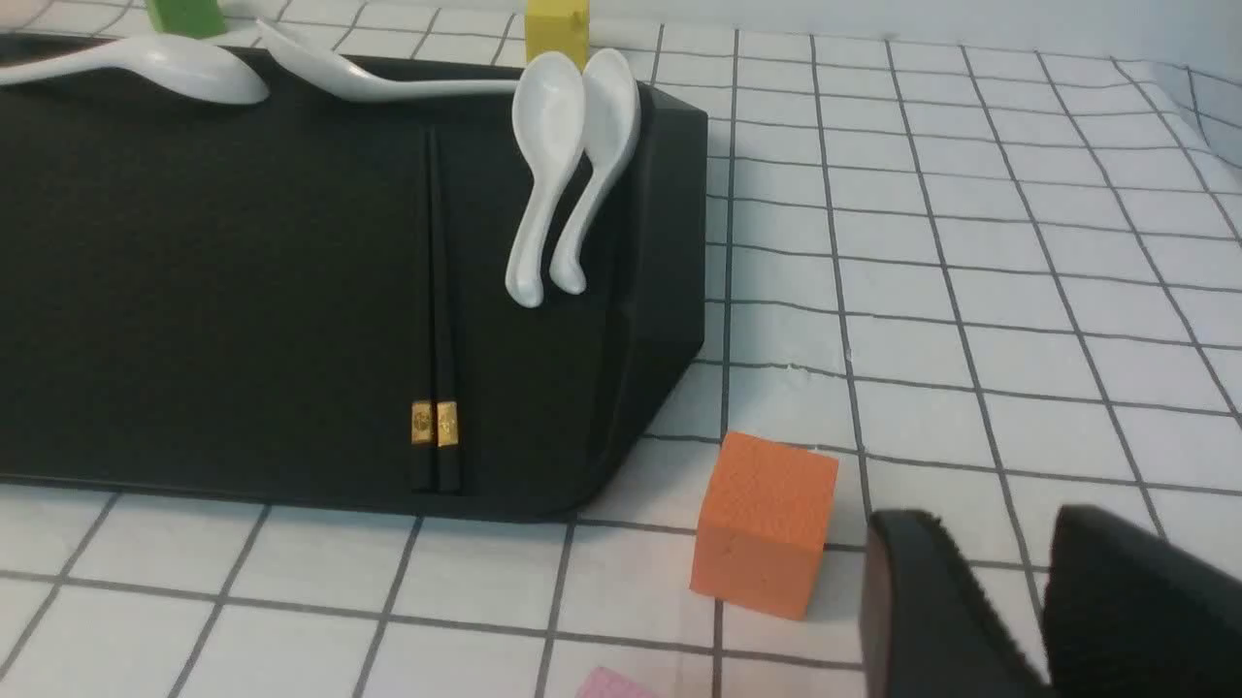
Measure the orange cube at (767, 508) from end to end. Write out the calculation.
Actual size ≈ 4.6 cm
Edge pixels: (743, 606), (783, 444)
Apparent size = √((783 - 743)² + (606 - 444)²) = 167 px
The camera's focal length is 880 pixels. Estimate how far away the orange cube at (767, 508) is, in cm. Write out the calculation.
Depth = focal length × actual size / apparent size = 880 × 4.6 / 167 = 24.2 cm
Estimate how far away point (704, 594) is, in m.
0.248
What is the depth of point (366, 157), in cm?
40.6
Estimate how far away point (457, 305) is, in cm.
33.3
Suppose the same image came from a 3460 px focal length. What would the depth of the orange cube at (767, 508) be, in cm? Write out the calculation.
Depth = focal length × actual size / apparent size = 3460 × 4.6 / 167 = 95.3 cm
